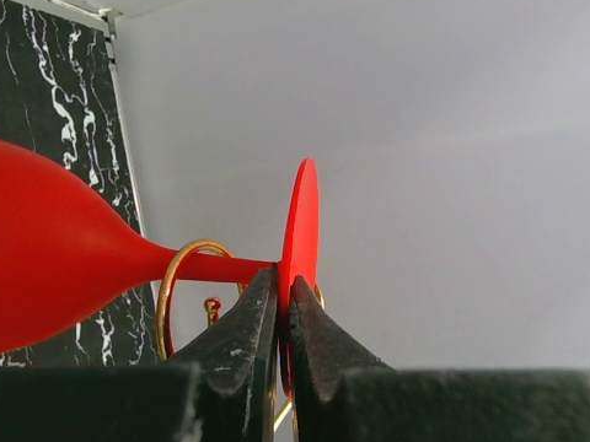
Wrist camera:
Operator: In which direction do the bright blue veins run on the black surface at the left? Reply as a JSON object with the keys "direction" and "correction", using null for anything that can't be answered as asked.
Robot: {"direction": null, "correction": "The veins on the black surface are white, not bright blue."}
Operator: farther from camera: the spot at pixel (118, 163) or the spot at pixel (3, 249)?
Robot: The spot at pixel (118, 163), by depth.
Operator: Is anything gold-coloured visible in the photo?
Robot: Yes, a curved gold-coloured frame.
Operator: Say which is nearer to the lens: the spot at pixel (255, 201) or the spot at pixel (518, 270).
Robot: The nearer one is the spot at pixel (518, 270).
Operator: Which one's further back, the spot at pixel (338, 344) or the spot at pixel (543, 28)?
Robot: It's the spot at pixel (543, 28).
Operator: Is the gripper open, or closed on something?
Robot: Closed on something
